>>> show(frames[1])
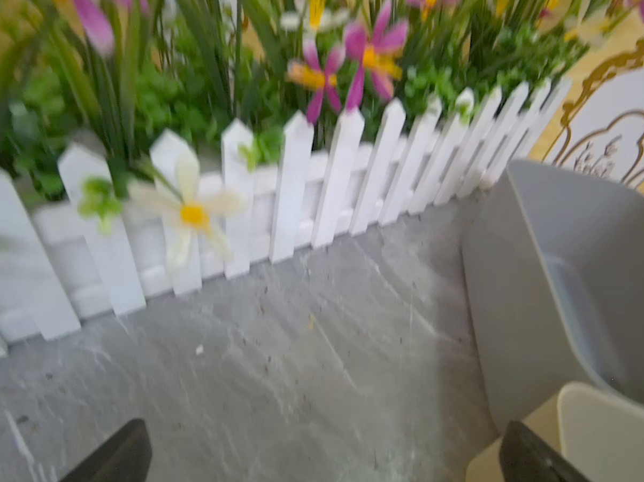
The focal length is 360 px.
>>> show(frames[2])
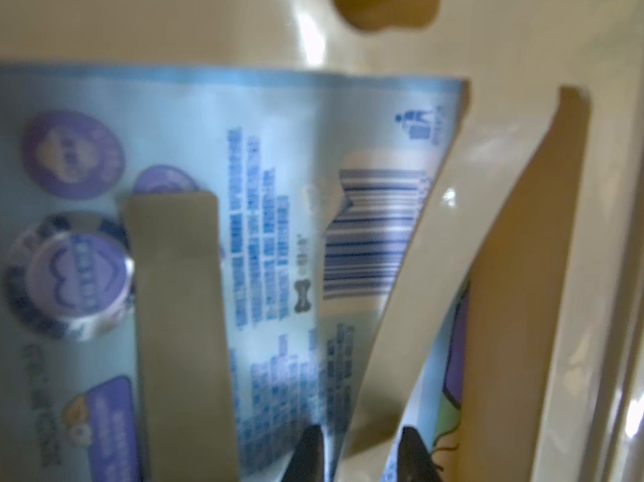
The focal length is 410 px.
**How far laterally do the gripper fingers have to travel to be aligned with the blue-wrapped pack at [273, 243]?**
Left 1.6 centimeters.

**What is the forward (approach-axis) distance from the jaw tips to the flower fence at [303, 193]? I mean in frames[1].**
17.2 centimeters.

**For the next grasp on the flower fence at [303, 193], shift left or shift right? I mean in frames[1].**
Left.

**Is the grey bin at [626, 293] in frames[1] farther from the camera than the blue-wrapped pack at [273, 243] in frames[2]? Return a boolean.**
True

